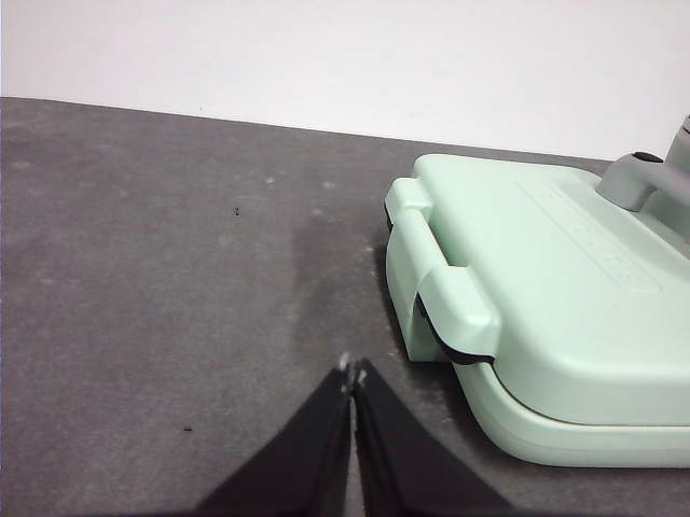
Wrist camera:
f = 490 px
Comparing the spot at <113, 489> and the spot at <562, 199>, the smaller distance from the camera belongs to the spot at <113, 489>.
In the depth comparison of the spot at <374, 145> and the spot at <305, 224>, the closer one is the spot at <305, 224>.
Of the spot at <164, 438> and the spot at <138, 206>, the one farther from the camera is the spot at <138, 206>.
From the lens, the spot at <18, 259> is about 0.341 m away.
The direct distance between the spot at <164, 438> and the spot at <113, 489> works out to 0.031 m.
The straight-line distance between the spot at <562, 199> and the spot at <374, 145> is 0.357 m.
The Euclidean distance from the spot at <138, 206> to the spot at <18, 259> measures 0.109 m.
